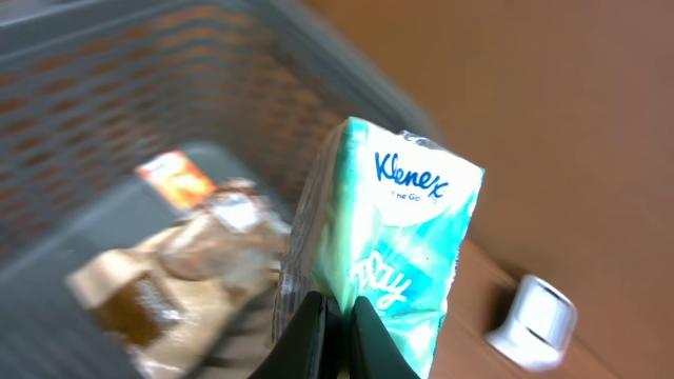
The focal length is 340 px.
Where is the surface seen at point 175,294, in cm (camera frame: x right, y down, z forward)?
(-18.3, 11.6, 38.1)

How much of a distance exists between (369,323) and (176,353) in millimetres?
370

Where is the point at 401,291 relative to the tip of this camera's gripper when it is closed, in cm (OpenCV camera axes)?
(1.9, -0.5, 0.2)

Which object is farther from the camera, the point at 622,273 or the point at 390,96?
the point at 622,273

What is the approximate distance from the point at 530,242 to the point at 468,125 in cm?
24.8

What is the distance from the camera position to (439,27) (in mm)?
515

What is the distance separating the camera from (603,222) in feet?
1.720

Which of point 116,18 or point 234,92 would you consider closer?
point 116,18

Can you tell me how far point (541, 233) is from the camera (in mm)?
598

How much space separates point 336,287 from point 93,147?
1.198 ft

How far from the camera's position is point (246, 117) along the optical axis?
44.5 centimetres

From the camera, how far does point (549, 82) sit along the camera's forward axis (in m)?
0.465

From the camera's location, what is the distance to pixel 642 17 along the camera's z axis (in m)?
0.379

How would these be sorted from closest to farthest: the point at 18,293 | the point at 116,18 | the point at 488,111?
the point at 116,18 → the point at 18,293 → the point at 488,111

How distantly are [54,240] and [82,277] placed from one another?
52mm

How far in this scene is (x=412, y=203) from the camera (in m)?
0.105

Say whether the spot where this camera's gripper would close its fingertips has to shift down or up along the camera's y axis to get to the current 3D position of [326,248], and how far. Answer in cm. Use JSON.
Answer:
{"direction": "up", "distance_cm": 1.8}

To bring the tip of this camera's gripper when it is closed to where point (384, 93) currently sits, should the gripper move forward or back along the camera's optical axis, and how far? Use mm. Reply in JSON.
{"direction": "forward", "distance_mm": 244}

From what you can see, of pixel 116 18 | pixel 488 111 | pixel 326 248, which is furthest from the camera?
pixel 488 111

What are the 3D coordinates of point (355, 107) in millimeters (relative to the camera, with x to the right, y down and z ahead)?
(18, -85, 354)

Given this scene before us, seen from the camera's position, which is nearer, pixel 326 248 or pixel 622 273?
pixel 326 248

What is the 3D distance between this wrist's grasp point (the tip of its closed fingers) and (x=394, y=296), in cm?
1.7

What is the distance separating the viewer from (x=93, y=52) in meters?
0.276

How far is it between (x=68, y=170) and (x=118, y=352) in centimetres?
19.4

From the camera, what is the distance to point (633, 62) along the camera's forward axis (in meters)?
0.403

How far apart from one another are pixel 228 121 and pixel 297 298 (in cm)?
40.9

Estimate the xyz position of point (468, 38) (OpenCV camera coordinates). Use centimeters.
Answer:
(19.0, -22.3, 49.8)
